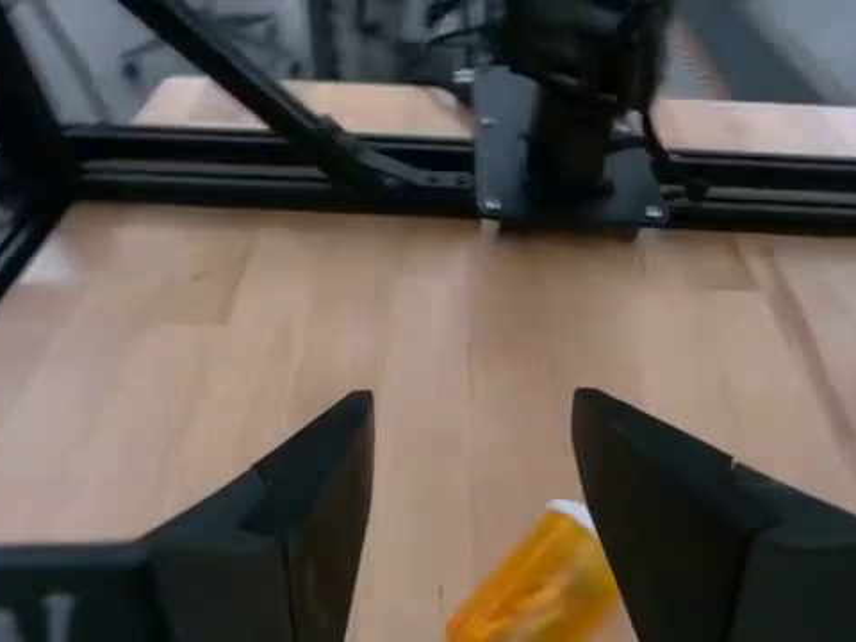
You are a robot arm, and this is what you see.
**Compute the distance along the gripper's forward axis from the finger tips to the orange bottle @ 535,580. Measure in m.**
For the fingertips to be even with the orange bottle @ 535,580, the arm must advance 0.071 m.

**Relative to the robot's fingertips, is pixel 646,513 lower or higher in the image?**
In the image, pixel 646,513 appears lower than the robot's fingertips.

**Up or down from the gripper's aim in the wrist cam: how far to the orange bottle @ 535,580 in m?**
In the end effector frame, the vertical misalignment between the approach axis and the orange bottle @ 535,580 is 0.109 m down.

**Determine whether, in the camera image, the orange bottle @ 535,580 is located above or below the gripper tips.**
The orange bottle @ 535,580 appears below the gripper tips in the camera image.

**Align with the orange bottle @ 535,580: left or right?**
To line up with the orange bottle @ 535,580, the gripper must shift right.

